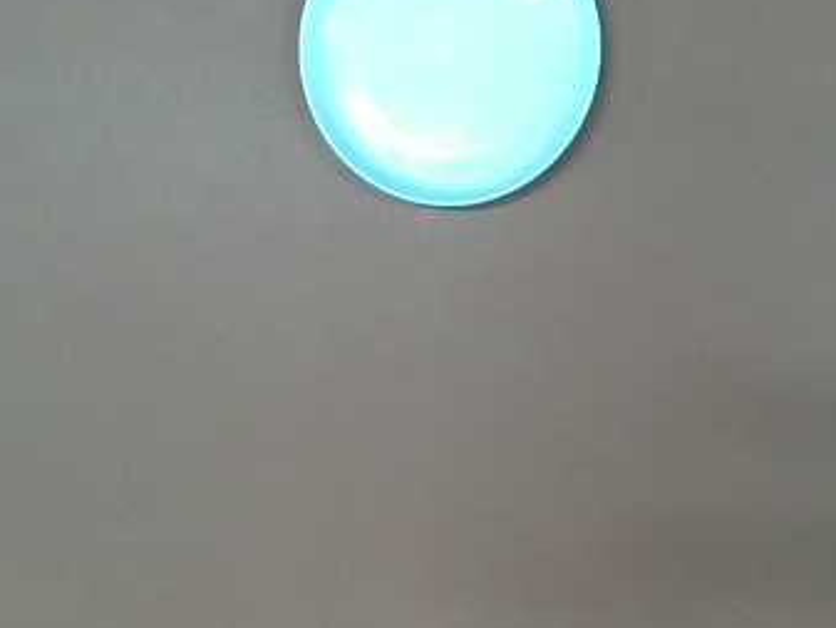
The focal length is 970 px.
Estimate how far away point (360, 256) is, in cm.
62.7
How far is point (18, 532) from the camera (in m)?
0.677
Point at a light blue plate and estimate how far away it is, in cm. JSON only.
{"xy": [452, 43], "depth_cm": 59.2}
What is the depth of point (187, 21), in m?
0.609
